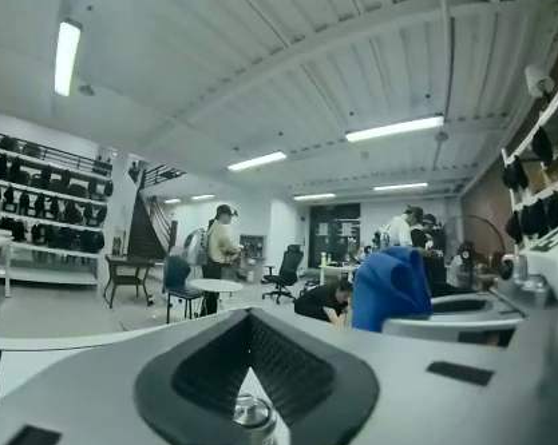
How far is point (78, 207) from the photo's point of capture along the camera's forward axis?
6.968ft

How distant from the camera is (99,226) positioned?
2477 mm

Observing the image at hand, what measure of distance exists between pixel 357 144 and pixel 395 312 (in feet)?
11.61

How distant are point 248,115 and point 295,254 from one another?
2.76 m

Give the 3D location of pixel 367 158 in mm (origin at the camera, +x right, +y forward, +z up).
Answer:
(1780, 3823, 1241)

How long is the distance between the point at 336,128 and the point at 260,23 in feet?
6.54

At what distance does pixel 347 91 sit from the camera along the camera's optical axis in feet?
6.96

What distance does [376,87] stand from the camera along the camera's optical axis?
2.00m

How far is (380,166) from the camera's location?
4.17 metres

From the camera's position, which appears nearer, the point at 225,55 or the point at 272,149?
the point at 225,55

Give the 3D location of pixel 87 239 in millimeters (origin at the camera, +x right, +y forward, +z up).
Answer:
(-2834, 2222, -325)

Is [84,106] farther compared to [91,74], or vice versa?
[84,106]

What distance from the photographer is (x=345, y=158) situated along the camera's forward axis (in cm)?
388.4

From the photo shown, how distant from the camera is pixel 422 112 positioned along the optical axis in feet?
7.60

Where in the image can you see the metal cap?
(252,410)

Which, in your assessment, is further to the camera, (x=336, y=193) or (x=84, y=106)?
(x=336, y=193)

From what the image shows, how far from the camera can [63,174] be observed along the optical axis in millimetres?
1844

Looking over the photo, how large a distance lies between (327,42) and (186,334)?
2.12 meters
